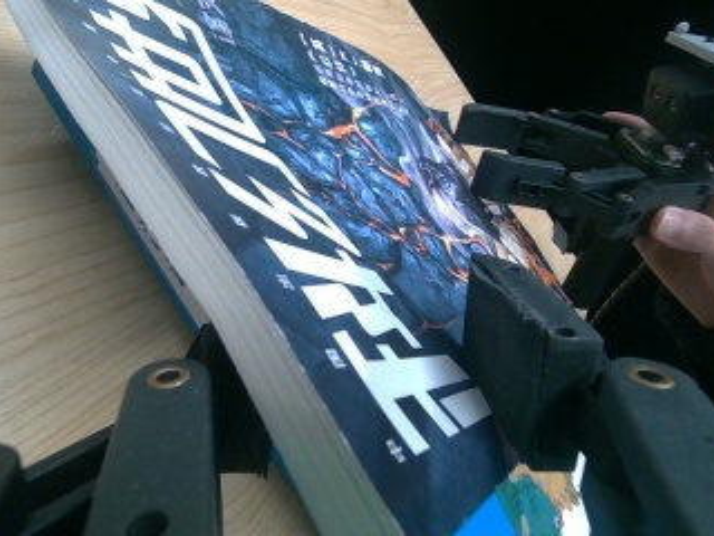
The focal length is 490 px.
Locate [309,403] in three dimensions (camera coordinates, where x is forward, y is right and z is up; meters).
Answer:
(0.069, -0.007, -0.019)

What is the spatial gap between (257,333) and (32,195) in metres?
0.114

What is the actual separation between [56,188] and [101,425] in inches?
2.99

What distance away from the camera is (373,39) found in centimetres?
40.3

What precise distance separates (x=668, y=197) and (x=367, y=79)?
0.161 metres

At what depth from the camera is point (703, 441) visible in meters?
0.058

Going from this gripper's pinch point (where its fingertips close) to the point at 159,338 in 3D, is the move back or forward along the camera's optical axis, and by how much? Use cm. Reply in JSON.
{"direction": "forward", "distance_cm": 3.8}

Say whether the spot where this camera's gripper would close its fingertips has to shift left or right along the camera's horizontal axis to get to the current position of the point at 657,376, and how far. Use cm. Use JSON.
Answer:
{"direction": "right", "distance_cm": 3.9}

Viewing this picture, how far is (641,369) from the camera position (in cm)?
7.1

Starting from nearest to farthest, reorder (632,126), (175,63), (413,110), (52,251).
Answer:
(175,63) < (52,251) < (413,110) < (632,126)

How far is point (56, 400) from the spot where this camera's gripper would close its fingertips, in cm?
8.7

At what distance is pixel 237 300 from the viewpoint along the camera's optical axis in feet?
0.243

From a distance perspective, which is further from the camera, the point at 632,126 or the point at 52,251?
the point at 632,126

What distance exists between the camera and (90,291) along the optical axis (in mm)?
142

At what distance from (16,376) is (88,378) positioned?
1.8 centimetres

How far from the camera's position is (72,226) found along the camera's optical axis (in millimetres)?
147

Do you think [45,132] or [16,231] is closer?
[16,231]

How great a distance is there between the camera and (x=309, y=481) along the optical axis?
0.069 meters

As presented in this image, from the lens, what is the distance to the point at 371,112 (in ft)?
0.701

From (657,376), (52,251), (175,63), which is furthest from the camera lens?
(52,251)

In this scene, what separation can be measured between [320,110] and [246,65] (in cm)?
3.2

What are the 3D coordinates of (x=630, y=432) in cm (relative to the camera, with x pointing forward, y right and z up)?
(6.1, 3.3, -2.0)

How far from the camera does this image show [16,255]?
0.131 meters

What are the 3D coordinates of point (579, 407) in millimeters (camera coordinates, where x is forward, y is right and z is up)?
(76, 34, -21)

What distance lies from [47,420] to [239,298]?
3.33 inches

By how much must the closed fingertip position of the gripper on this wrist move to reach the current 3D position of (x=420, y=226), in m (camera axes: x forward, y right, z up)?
(0.070, 0.021, 0.023)

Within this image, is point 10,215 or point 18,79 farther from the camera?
point 18,79
